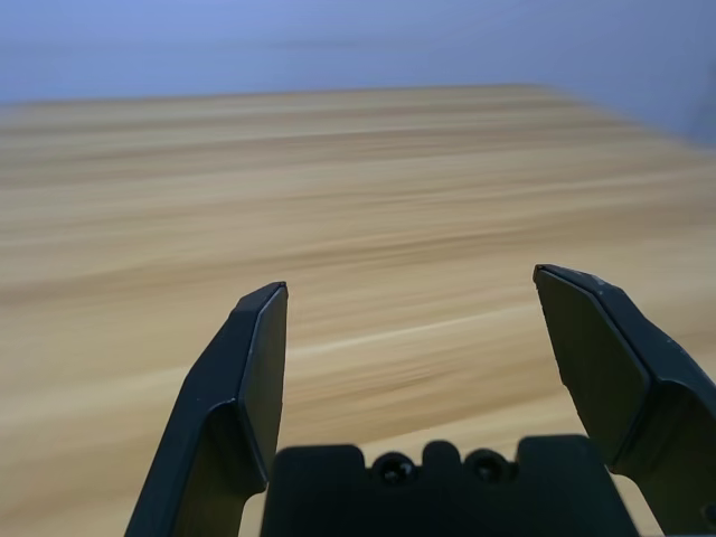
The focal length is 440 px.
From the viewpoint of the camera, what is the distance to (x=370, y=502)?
0.056 meters

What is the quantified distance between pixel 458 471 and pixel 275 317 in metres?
0.062

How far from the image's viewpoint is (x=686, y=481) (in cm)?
7.3

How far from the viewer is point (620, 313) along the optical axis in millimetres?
90

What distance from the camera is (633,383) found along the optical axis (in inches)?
3.13

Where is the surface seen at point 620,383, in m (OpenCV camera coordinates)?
(0.050, 0.021, 0.084)

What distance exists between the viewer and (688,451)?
7.3 centimetres

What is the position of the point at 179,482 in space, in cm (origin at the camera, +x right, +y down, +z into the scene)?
(-2.6, 3.1, 6.3)

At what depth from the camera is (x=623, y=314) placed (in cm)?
9.0

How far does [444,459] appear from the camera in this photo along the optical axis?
2.41 inches

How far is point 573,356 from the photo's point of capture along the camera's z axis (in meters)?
0.103

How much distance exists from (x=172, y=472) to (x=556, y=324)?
0.305 ft

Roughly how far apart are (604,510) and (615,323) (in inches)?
1.79

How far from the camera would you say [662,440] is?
0.078m

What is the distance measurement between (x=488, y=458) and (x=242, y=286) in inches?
11.63

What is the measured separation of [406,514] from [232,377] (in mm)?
41

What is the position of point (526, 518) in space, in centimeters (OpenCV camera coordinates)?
(2.0, 3.0, 5.3)

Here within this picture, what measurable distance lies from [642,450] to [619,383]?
0.49 inches
